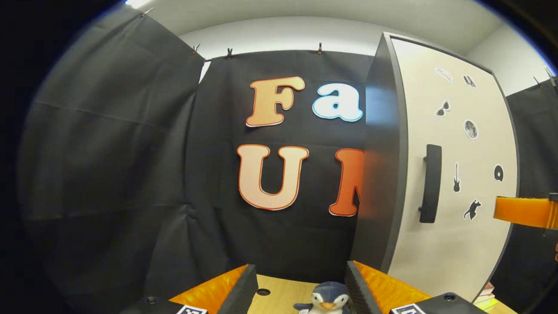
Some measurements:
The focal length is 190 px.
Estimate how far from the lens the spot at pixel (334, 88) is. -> 84.3 centimeters
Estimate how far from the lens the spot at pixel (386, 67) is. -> 36.4 centimeters
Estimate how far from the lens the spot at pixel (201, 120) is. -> 93.7 centimeters
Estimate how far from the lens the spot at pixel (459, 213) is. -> 22.5 centimeters
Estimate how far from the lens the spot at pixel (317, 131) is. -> 80.6 centimeters
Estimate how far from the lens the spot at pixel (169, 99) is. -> 80.5 centimeters
